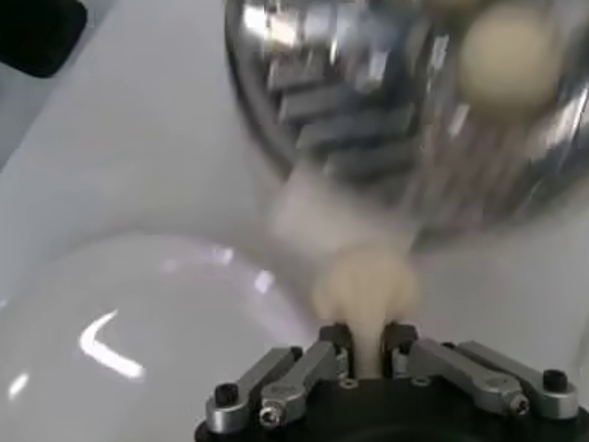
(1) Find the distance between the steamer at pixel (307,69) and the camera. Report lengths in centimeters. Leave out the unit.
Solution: 35.7
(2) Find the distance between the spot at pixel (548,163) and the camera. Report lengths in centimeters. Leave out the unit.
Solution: 34.6
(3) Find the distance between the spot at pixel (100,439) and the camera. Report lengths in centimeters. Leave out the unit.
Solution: 45.5
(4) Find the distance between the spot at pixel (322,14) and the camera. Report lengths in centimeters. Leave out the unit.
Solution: 36.2
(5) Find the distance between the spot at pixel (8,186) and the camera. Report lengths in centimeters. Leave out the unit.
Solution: 47.1
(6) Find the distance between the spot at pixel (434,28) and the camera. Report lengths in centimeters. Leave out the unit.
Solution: 36.8
